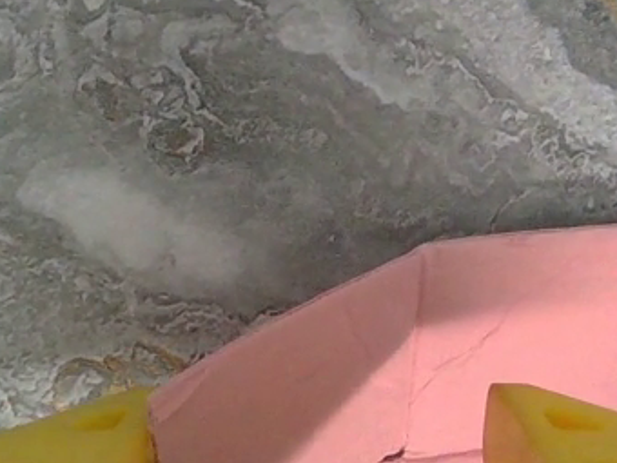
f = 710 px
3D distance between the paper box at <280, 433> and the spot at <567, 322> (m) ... 0.050
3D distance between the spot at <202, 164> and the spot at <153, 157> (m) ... 0.007
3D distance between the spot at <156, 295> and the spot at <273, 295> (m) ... 0.018
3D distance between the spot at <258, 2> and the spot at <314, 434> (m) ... 0.066
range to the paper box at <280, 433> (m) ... 0.111
